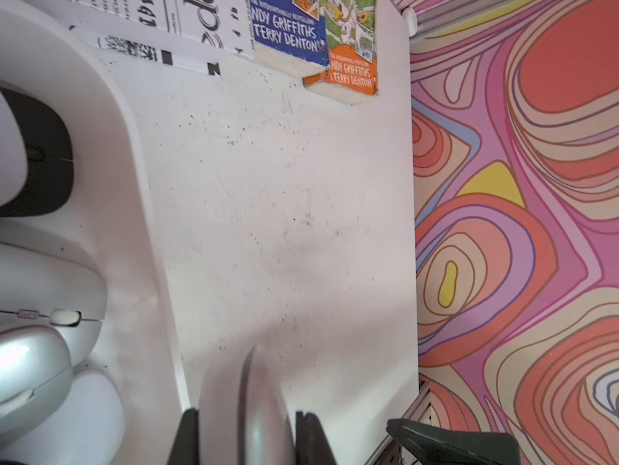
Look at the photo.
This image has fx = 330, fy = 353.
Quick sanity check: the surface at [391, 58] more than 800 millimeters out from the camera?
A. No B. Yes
A. No
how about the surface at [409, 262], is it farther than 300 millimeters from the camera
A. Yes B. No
A. Yes
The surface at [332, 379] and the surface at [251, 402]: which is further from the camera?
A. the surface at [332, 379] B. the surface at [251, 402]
A. the surface at [332, 379]
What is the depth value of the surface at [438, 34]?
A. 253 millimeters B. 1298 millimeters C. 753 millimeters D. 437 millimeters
C. 753 millimeters
